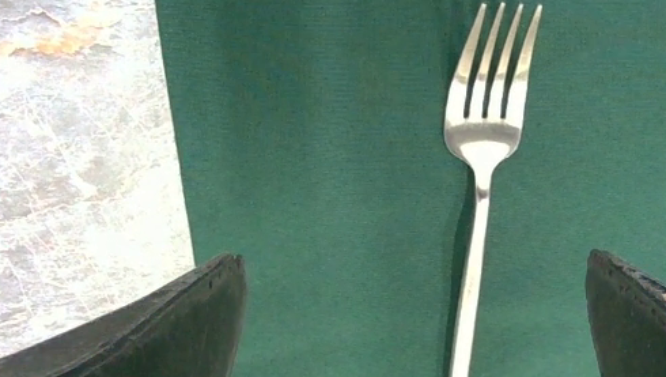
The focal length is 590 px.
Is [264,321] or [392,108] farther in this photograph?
[264,321]

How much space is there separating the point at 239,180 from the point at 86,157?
51 millimetres

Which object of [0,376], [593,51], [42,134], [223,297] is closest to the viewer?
[0,376]

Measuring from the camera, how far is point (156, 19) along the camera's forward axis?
0.626 feet

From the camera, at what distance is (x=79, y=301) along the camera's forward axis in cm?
23.5

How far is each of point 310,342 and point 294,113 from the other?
94mm

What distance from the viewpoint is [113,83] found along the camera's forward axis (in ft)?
0.656

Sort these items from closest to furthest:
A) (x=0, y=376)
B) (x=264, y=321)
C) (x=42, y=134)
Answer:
(x=0, y=376), (x=42, y=134), (x=264, y=321)

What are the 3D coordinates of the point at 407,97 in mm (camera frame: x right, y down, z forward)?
(25, -30, 194)

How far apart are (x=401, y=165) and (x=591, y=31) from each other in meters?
0.078

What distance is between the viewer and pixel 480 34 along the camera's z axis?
0.603 ft

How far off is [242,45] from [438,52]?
0.201ft

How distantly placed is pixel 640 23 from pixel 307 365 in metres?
0.178

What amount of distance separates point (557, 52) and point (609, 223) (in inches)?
2.81

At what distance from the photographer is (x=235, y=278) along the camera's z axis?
0.482 feet

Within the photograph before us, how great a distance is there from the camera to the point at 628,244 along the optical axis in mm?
216

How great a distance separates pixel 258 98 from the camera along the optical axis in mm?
195

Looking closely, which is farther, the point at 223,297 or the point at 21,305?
the point at 21,305

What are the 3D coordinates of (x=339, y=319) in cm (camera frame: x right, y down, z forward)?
(0.3, 5.1, 23.1)

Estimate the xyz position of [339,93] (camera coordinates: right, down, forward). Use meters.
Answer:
(0.003, -0.031, 0.194)

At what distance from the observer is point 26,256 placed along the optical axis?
0.227 metres

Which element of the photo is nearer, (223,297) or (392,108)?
(223,297)

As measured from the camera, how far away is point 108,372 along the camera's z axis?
0.293 feet
